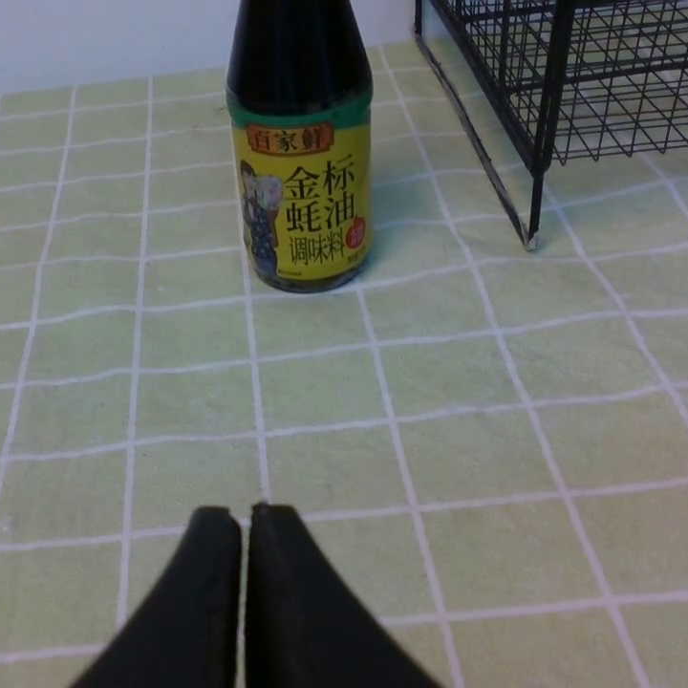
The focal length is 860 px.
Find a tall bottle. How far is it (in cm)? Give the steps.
Location: (299, 84)
Endpoints: (234, 146), (370, 146)
Apparent span = 370 − 234 = 136 px
Physical span ≈ 5.3 cm
Distance from the camera = focal length × physical span / apparent span = 860 × 5.3 / 136 = 33.5 cm
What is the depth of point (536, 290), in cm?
35.4
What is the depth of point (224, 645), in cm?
8.1
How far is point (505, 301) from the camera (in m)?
0.351
